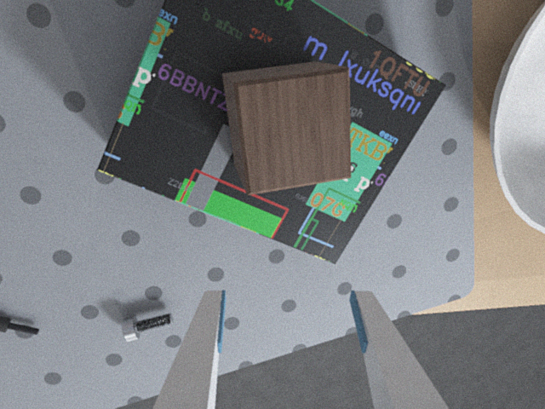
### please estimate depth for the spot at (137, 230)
24.7 cm

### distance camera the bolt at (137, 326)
26.2 cm

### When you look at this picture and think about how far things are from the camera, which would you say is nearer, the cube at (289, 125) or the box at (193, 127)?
The cube

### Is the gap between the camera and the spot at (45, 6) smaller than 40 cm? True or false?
True

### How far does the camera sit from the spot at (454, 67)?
25.1 cm

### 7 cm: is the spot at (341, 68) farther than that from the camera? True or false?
True

